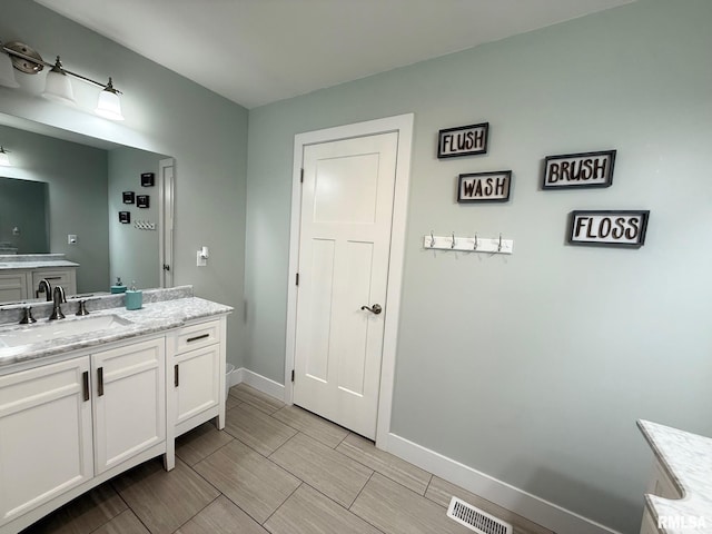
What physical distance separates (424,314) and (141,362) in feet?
5.37

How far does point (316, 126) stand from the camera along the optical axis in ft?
7.00

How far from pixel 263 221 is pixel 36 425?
1.79 metres

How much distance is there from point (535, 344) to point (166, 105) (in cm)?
286

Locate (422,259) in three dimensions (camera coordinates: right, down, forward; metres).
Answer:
(0.42, -0.05, 1.76)

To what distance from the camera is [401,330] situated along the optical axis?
1.85m

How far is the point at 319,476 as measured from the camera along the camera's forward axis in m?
1.70

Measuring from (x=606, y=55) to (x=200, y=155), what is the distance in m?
2.58

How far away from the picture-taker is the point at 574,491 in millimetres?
1397

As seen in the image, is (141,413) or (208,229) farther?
(208,229)

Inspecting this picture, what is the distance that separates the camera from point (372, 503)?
1552 mm

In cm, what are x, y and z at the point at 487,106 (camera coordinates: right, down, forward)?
(74, -90, 154)

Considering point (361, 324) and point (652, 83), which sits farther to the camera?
point (361, 324)

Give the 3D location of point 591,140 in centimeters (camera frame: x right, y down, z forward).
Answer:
(112, -60, 131)

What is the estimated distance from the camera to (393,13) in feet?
4.46

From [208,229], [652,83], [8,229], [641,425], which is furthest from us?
[208,229]

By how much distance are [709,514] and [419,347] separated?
48.0 inches

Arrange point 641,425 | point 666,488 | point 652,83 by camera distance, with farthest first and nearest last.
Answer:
point 652,83, point 641,425, point 666,488

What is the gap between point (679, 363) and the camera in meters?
1.21

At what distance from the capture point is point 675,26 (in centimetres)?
116

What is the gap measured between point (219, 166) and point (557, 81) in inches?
93.5

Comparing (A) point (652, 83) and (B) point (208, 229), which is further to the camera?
(B) point (208, 229)

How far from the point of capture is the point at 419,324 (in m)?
1.79
